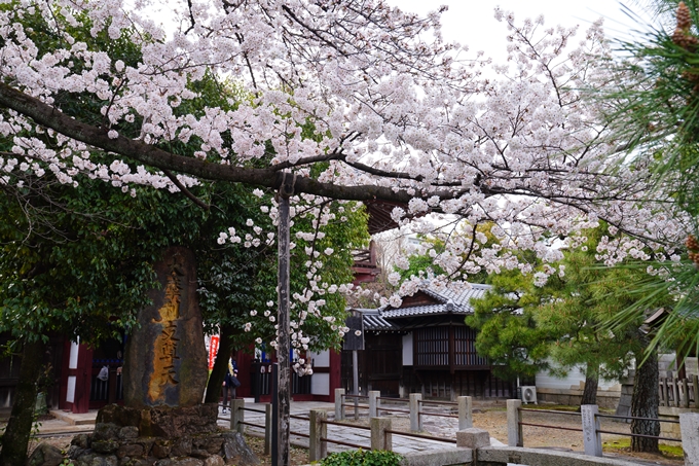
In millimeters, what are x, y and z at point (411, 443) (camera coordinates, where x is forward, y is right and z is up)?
(11086, 1229, -4163)

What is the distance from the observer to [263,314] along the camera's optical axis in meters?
9.70

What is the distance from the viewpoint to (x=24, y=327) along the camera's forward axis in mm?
7430

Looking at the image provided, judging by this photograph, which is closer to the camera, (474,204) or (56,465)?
(474,204)

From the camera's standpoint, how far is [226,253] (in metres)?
9.64

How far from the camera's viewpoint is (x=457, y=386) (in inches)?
838

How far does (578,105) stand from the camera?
5.76 m

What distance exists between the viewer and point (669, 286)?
2182mm

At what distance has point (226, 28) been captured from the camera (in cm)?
572

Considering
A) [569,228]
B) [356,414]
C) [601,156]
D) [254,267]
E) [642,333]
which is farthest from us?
[356,414]

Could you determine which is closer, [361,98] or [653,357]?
[361,98]

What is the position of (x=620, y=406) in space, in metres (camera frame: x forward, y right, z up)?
(16.06, 7.75, -4.97)

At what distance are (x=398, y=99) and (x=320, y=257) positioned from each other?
538 cm

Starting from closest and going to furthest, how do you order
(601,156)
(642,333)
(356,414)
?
(601,156) → (642,333) → (356,414)

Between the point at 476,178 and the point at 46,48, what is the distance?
643 cm

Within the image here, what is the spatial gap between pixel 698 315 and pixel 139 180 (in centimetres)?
602

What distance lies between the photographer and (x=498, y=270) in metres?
7.48

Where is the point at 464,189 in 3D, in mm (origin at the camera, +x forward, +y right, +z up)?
(5586, 1141, 430)

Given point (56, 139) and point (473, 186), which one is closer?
point (473, 186)

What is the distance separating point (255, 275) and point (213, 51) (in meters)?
4.82

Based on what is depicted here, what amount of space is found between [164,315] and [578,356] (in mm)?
7930

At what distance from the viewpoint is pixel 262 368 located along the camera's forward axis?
63.7ft

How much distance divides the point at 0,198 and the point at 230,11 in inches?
159
